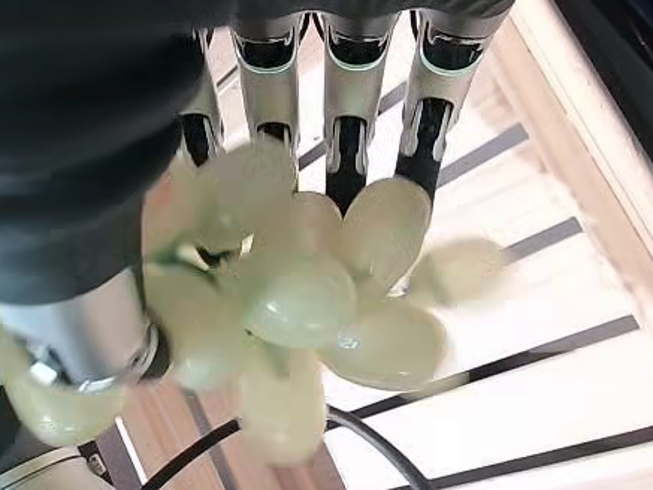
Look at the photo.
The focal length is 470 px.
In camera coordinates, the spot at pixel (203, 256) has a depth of 12 cm.
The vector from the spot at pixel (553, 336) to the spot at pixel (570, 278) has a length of 4 cm.
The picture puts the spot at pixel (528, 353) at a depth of 33 cm.
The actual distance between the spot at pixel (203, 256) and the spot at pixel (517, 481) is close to 33 cm.
